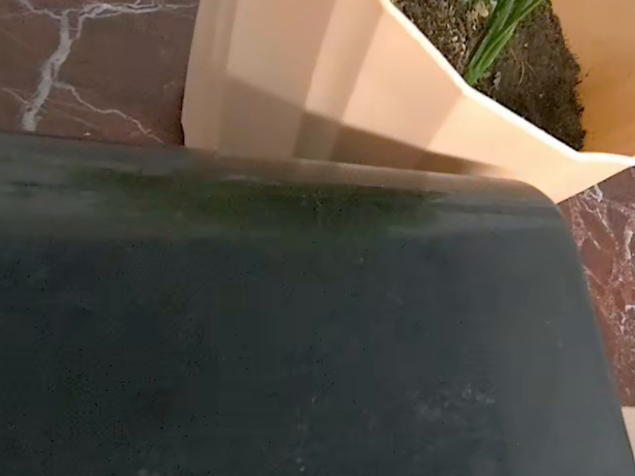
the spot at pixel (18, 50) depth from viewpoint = 33.5 centimeters
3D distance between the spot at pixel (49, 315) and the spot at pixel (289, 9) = 13.9 centimeters
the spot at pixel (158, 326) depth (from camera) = 12.1 centimeters
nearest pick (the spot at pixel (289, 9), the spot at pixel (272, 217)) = the spot at pixel (272, 217)
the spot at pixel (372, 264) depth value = 14.9 centimeters
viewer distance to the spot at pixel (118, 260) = 12.3 centimeters
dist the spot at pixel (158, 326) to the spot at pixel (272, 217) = 3.4 centimeters
